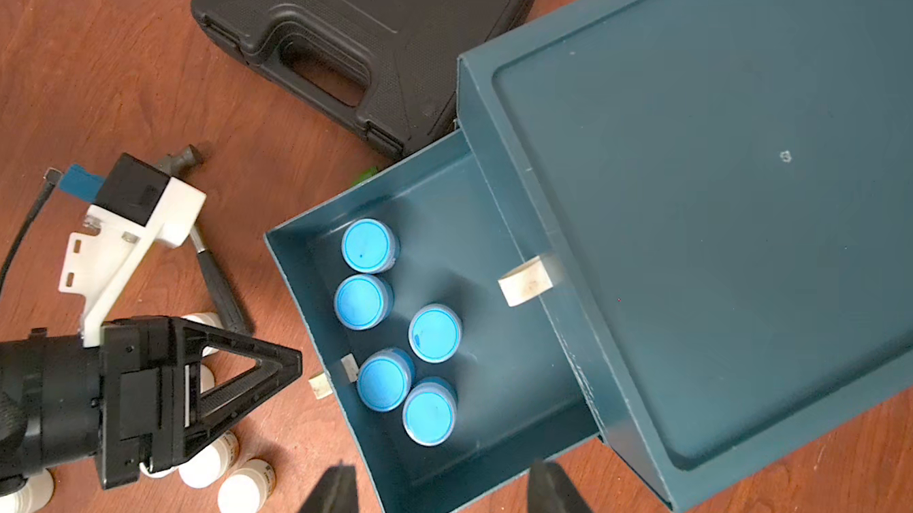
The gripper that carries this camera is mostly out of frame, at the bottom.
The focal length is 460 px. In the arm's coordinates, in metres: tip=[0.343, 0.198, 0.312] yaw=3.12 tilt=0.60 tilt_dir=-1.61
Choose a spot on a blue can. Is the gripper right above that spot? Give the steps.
Blue can: at (429, 403)
Spot straight below the gripper: (448, 359)
Gap right in the image ≈ -0.012 m
Gap up in the image ≈ -0.021 m
Image right, in the arm's axes = (cos(yaw), sin(yaw)) = (cos(3.12), sin(3.12)) = (-1.000, 0.022)
Image up, in the arm's axes = (-sin(yaw), cos(yaw)) = (-0.022, -1.000)
Move = gap right × image right + gap up × image up = -0.012 × (-1.000, 0.022) + (-0.021) × (-0.022, -1.000) = (0.012, 0.021) m
New position = tip + move = (0.343, 0.198) + (0.012, 0.021) = (0.355, 0.219) m
Length of the move = √(0.012² + 0.021²) = 0.024 m
Lined up (within 0.02 m)? 0.024 ≥ 0.02, so no
